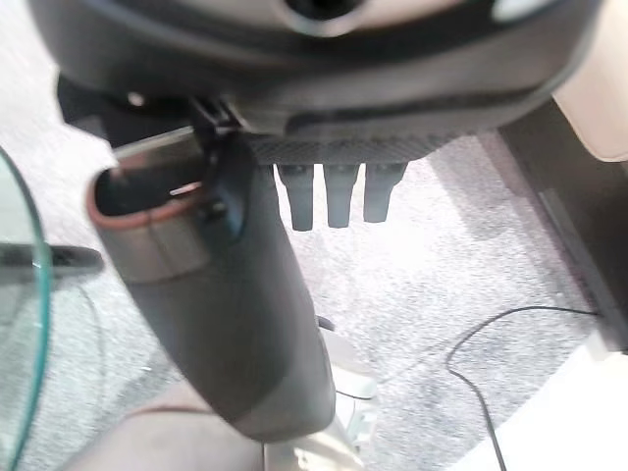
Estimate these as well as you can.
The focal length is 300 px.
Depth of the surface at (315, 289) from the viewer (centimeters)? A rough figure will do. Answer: 56 centimeters.
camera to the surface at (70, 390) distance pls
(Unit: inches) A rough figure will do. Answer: 20 inches.
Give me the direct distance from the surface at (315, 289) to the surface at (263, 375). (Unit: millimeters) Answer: 486 millimeters.
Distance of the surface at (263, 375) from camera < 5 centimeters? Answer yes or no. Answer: No.
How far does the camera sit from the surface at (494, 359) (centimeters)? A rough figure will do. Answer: 56 centimeters.
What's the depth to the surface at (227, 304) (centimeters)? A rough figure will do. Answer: 6 centimeters.
